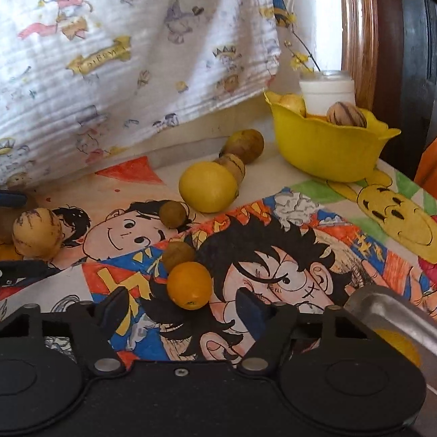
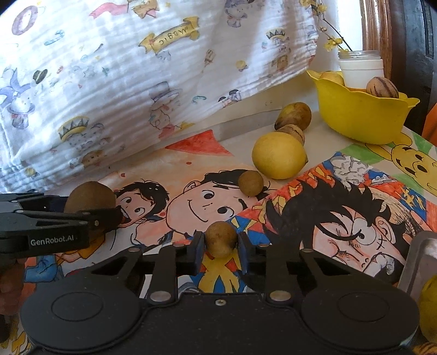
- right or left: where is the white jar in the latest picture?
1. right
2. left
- 1
